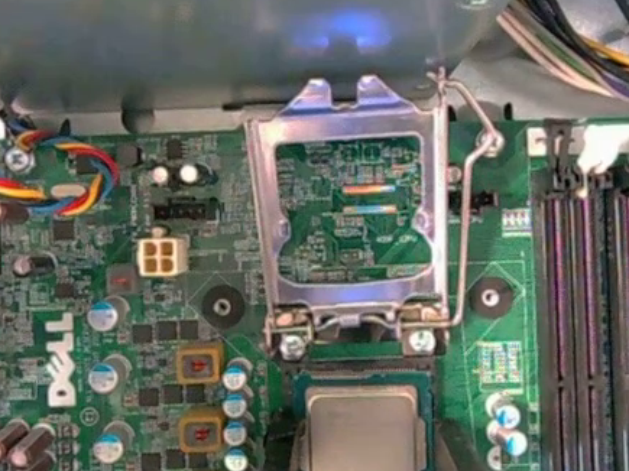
<question>How far off is pixel 568,234 from whoever took this picture in inches? Answer in JSON.</question>
<answer>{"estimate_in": 6.2}</answer>
<question>Quick one: depth of pixel 288,370 in inches? Answer in JSON.</question>
<answer>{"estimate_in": 6.4}</answer>
<question>How far would I have to move to get from pixel 13,382 to pixel 511,273 in a straight line in inches? Answer in JSON.</question>
<answer>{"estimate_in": 5.7}</answer>
